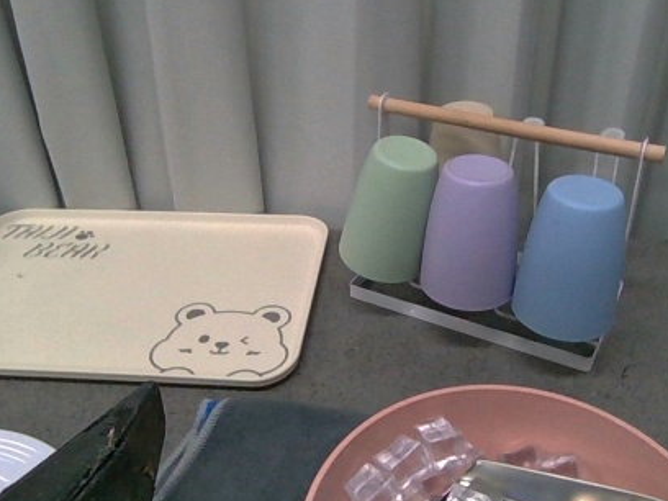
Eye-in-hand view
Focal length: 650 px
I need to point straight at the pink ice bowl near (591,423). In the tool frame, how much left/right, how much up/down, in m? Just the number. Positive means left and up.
-0.116, -0.189
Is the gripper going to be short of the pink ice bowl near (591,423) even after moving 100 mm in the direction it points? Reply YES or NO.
YES
